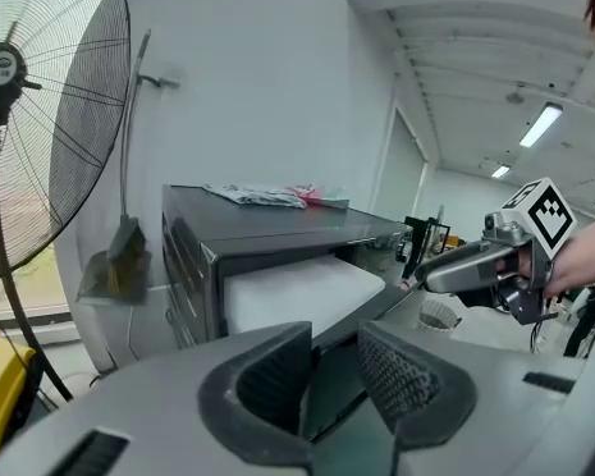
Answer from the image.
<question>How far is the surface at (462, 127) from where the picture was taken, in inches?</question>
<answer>It's 93.6 in away.</answer>
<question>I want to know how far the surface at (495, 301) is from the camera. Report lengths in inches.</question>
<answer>It's 6.7 in away.</answer>
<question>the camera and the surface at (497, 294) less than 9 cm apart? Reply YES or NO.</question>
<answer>NO</answer>
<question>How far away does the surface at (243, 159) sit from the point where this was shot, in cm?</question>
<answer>Around 91.3 cm.</answer>
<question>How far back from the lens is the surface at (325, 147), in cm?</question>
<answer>Roughly 129.4 cm.</answer>
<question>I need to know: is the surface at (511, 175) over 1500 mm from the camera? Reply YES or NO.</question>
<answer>YES</answer>
